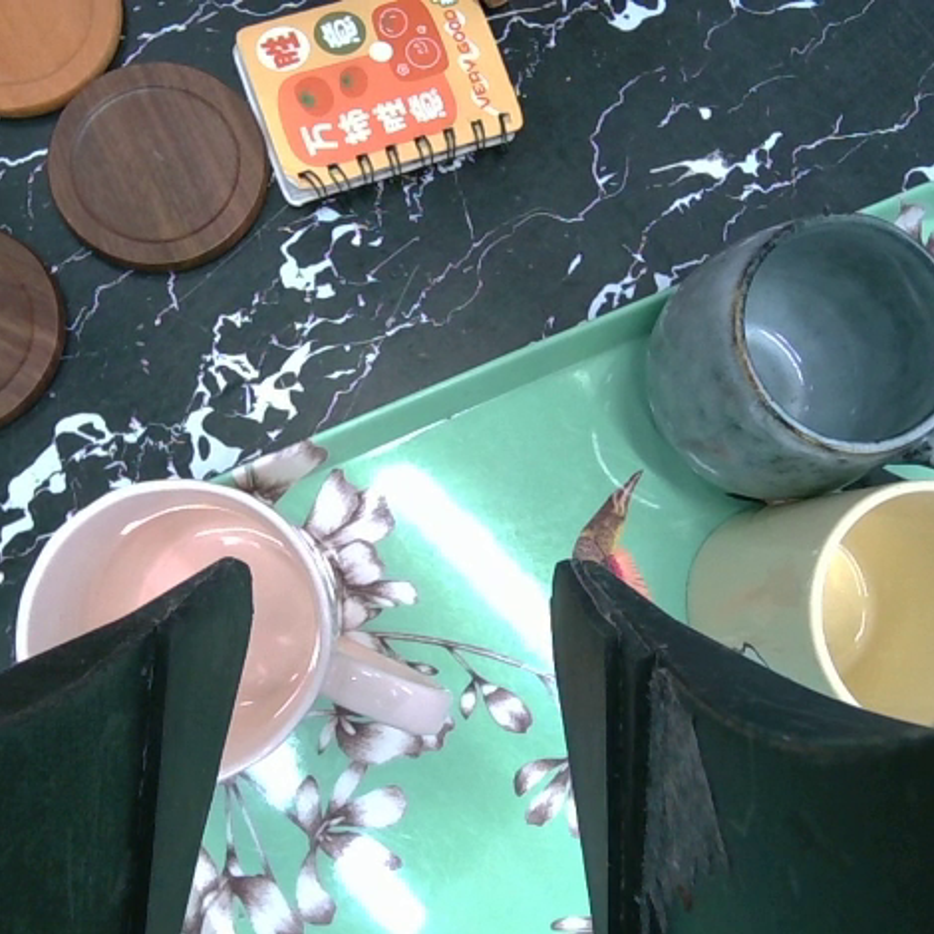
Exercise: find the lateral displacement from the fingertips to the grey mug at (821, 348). The left/right displacement of the grey mug at (821, 348) relative to the tool tip is 16.3 centimetres to the right.
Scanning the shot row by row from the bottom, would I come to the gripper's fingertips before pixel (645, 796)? No.
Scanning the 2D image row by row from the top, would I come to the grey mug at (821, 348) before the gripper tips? Yes.
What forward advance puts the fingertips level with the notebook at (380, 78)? Ignoring sideways offset, the notebook at (380, 78) is ahead of the fingertips along the gripper's axis by 25.8 centimetres.
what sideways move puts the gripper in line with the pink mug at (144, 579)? The side offset from the fingertips to the pink mug at (144, 579) works out to 9.5 centimetres to the left.
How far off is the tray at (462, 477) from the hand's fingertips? Measured from the fingertips, the tray at (462, 477) is 17.3 centimetres away.
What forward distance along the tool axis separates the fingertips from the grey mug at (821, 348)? The axial distance from the jaws to the grey mug at (821, 348) is 15.6 centimetres.
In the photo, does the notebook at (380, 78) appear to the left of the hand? yes
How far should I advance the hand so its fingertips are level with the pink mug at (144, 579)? The forward offset of the pink mug at (144, 579) from the gripper's fingertips along the gripper's axis is 6.7 centimetres.
